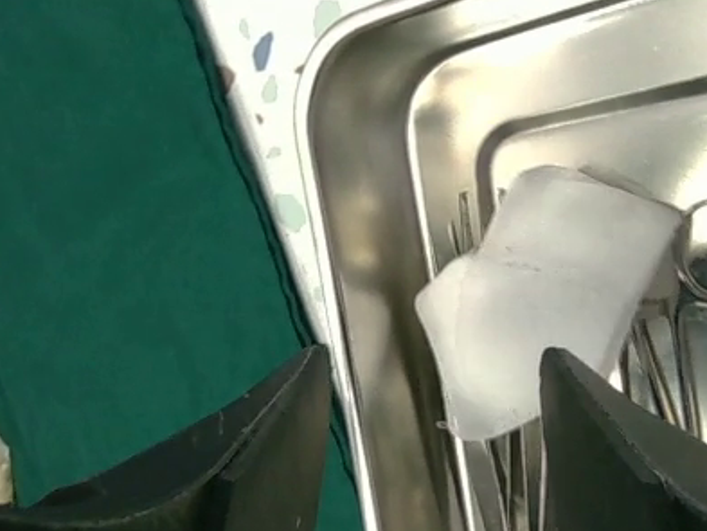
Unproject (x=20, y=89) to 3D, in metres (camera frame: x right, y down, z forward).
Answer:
(-0.173, -0.092, 0.394)

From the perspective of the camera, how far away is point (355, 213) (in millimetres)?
217

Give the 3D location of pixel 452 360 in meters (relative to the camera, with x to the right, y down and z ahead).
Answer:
(0.028, 0.027, 0.201)

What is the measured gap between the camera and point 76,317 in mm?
397

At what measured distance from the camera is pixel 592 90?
19.2 centimetres

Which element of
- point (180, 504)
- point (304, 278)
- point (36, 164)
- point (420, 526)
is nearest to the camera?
point (180, 504)

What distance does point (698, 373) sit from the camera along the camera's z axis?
183 millimetres

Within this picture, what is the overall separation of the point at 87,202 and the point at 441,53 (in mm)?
222

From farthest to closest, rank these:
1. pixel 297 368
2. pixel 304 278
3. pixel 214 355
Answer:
1. pixel 214 355
2. pixel 304 278
3. pixel 297 368

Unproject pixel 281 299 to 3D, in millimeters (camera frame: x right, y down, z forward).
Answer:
(-28, 14, 288)

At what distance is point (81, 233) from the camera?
379mm

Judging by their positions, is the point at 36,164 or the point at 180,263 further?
the point at 36,164

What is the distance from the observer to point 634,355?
19.4cm

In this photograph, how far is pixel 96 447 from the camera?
1.338 ft

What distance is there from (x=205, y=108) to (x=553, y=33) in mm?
153

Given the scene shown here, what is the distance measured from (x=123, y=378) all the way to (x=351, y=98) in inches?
8.91

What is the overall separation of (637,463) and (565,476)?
3.8 centimetres

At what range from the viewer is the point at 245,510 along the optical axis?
0.289 ft

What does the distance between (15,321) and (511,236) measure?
35.5cm

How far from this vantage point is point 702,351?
0.182m

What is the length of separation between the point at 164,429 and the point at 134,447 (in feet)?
0.109

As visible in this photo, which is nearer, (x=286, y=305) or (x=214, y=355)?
(x=286, y=305)

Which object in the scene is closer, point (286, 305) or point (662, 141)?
point (662, 141)
